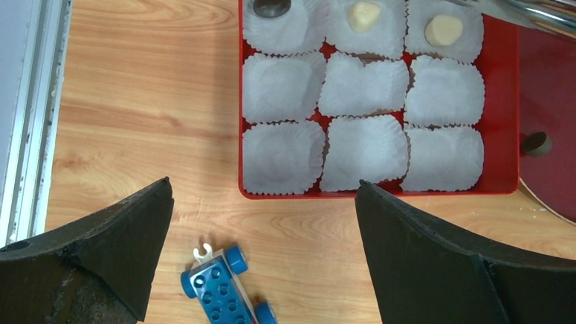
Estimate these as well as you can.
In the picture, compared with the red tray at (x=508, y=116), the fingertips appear lower.
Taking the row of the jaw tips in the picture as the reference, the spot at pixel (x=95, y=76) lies above it.
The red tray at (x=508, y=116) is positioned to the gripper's right.
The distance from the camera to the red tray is 11.6 in.
